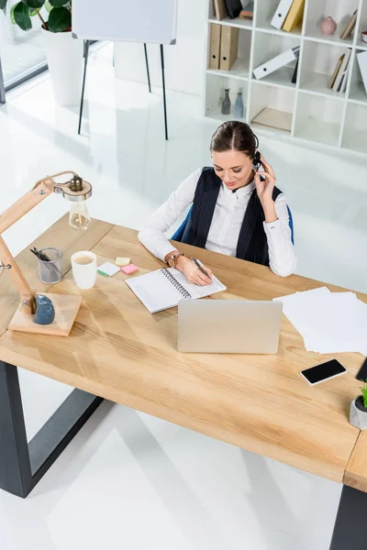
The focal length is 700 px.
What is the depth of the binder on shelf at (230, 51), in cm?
531.6
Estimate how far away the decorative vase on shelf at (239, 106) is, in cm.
559.4
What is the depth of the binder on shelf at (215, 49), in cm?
532.4
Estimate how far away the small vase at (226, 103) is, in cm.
563.3
